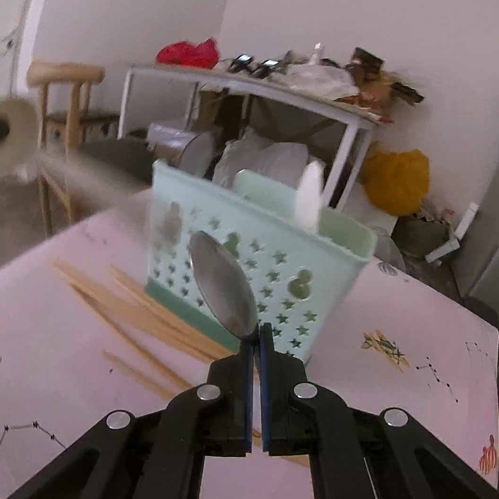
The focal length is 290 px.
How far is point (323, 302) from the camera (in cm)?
19.7
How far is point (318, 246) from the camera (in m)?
0.181
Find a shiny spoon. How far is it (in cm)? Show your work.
Location: (218, 274)
Edge pixels: (193, 233), (251, 334)
Span in the image = sqrt((251 - 193)^2 + (334 - 233)^2) = 116 px
True span: about 4.4 cm
Depth = focal length * true span / span in the image = 290 * 4.4 / 116 = 11.0 cm
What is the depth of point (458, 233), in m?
1.634
